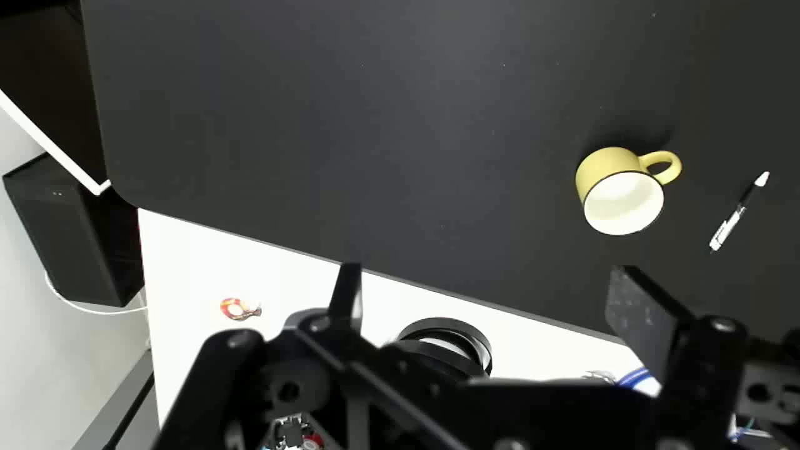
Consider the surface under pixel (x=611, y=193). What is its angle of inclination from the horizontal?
3°
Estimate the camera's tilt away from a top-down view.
37°
